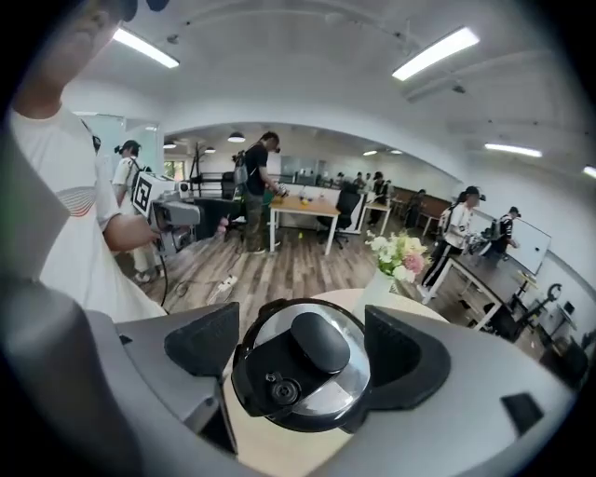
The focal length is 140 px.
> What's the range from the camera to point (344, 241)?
2.89 m
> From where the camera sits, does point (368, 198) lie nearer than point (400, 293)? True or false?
false
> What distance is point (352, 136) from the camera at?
2.42 m
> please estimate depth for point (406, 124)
2.22 m
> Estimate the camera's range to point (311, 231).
3.18 m
